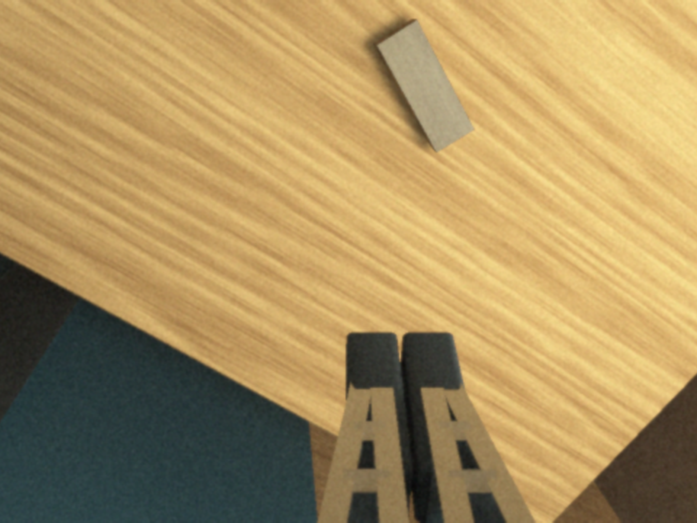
The camera sees the spot at pixel (231, 496) at a depth of 813 millimetres.
The spot at pixel (540, 204) and the spot at pixel (231, 496) sit about 565 millimetres from each other.
The segment joining the block at pixel (424, 84) and the spot at pixel (66, 55) has a length of 202 millimetres.
